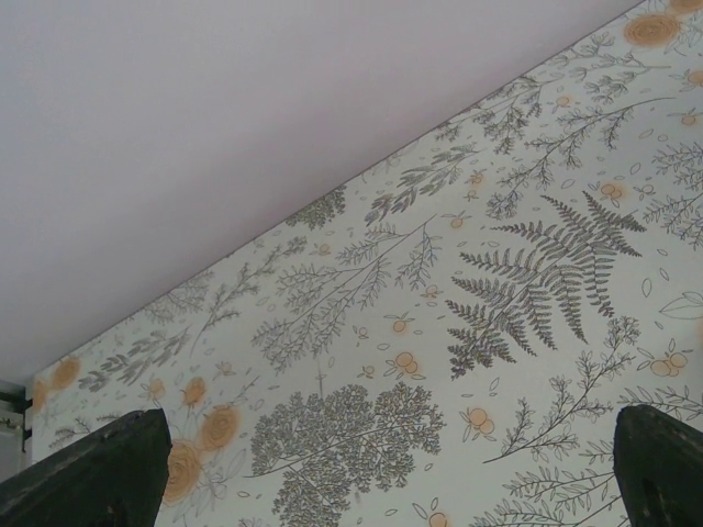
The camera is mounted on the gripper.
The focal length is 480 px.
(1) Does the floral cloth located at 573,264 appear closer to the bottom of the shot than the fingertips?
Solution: No.
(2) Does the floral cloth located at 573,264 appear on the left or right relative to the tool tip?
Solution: Right.
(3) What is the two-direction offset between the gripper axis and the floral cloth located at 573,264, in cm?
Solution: Right: 12.1 cm / down: 5.9 cm.
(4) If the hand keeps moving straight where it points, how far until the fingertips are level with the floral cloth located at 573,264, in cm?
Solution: 20.8 cm.
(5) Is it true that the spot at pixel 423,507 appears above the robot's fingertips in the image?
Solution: No.
